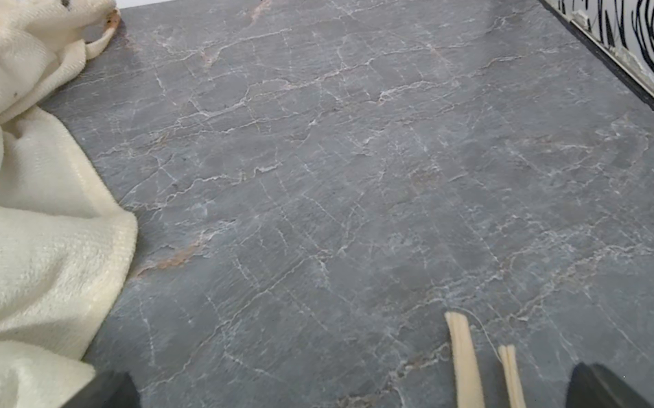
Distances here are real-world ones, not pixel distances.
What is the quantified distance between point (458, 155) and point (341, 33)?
0.496 ft

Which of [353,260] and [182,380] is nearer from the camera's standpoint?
[182,380]

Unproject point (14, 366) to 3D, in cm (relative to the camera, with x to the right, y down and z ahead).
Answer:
(-10.9, 5.1, 18.0)

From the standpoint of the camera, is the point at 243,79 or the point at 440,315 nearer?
the point at 440,315

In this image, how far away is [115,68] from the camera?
1.154 feet

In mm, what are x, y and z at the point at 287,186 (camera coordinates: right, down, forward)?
(-21, -11, 261)

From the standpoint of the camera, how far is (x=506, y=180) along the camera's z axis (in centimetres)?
24.7

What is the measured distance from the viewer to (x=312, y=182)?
26.0 cm

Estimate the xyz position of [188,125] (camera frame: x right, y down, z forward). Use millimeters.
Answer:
(-89, -50, 302)

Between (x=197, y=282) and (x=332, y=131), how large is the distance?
0.372 ft

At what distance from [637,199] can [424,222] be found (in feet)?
0.364

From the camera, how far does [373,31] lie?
1.152ft

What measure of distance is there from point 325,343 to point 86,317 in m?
0.110

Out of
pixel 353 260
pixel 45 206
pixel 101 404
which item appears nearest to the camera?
pixel 101 404

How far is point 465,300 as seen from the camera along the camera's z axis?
20.9cm

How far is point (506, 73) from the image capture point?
0.991ft

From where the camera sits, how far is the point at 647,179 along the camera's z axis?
237mm

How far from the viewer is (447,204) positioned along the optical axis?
242 millimetres

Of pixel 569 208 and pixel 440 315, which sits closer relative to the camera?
pixel 440 315

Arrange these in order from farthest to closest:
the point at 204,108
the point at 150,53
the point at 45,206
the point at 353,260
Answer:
the point at 150,53 → the point at 204,108 → the point at 45,206 → the point at 353,260

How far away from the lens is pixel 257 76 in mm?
329

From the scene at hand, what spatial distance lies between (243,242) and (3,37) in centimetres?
21.1

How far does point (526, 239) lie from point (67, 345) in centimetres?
21.2
